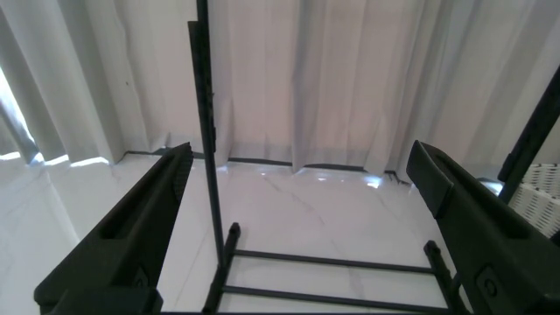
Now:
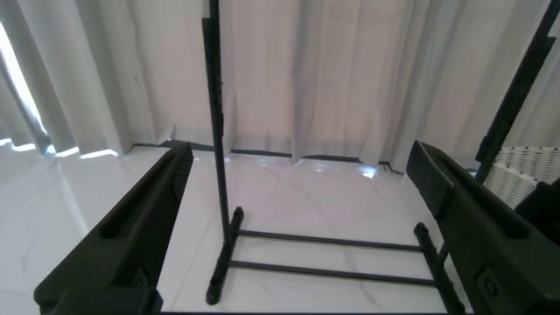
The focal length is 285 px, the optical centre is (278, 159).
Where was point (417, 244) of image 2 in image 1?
[428, 266]
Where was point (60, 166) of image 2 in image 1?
[49, 175]
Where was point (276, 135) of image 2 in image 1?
[276, 142]
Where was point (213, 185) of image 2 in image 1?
[208, 197]
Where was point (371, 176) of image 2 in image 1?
[376, 186]
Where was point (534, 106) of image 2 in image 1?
hidden
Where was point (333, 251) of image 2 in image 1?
[337, 273]
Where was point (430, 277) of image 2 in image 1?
[444, 305]
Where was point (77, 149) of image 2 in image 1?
[66, 157]
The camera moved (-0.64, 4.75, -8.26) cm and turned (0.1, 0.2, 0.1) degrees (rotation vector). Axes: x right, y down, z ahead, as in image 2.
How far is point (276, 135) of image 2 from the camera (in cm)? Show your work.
Same point in image 1: (276, 142)
Lens distortion: small
Corrected for the turn = (276, 142) rotated by (-0.1, -0.2, -0.1) degrees = (275, 143)
Disparity in y = 143 − 135 = 8 px, too small to triangulate
Depth ≈ 154.8 cm
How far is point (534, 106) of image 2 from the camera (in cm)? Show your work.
Same point in image 1: hidden, so can't triangulate
Depth ≈ 127.8 cm
